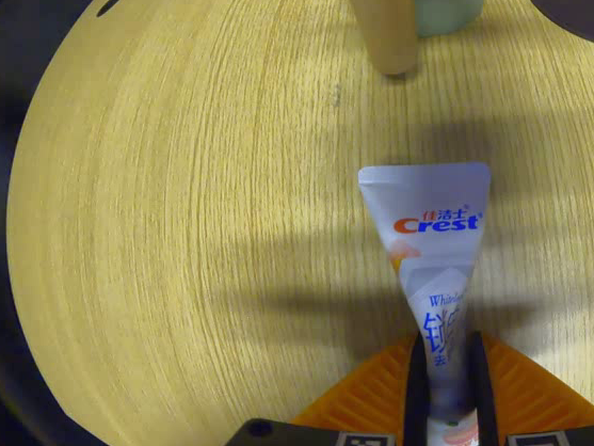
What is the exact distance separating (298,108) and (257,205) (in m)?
0.062

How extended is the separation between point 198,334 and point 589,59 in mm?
290

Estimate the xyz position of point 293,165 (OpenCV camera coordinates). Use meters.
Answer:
(-0.003, -0.032, 0.174)

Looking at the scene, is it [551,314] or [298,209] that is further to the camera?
[298,209]

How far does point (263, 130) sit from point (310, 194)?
5.1 cm

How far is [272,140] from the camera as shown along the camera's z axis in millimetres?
181

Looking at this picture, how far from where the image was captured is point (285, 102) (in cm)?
18.1

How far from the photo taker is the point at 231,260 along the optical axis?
184 millimetres

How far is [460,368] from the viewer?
0.328 ft

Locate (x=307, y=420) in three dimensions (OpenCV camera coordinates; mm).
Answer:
(-4, 63, 84)

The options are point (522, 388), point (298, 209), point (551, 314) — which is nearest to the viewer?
point (522, 388)

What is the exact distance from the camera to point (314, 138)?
0.171 meters

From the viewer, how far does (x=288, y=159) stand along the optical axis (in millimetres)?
176

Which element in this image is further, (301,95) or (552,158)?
(301,95)

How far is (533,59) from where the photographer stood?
0.423ft

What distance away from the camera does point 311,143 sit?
0.172 metres

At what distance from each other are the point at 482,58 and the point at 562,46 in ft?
0.167

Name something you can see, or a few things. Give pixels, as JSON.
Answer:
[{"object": "white toothpaste tube", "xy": [428, 227]}, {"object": "dark round coaster", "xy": [591, 4]}, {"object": "wooden desktop", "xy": [193, 190]}]
